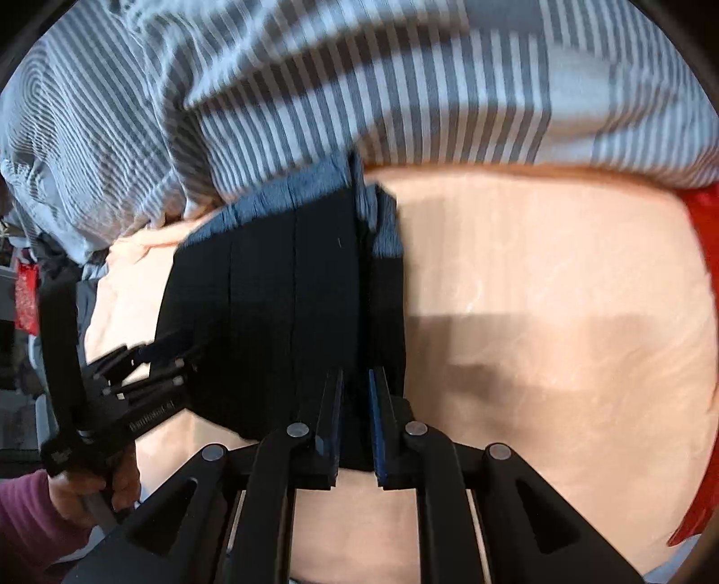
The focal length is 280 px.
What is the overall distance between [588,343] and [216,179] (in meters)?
0.380

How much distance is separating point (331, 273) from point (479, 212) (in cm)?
12.7

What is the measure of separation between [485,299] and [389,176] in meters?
0.136

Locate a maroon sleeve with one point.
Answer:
(37,517)

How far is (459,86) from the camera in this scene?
0.122m

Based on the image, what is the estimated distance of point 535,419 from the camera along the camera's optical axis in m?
0.144

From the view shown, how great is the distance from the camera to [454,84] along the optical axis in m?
0.122

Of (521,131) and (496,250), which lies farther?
(496,250)

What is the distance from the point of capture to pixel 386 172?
0.227 metres

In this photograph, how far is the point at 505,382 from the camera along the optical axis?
0.159 metres

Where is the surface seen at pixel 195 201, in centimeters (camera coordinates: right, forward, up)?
(-19.3, 27.6, 12.4)

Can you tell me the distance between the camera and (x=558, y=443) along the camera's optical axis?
0.434 ft

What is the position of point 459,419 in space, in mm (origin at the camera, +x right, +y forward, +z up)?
(70, 164, -77)

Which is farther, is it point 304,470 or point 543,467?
point 543,467

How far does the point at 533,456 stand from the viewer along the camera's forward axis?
0.449 feet

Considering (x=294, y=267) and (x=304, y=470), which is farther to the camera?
(x=294, y=267)

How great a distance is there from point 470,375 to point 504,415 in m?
0.038

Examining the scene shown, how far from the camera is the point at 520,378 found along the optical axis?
15.6cm

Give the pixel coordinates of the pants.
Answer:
[277,293]
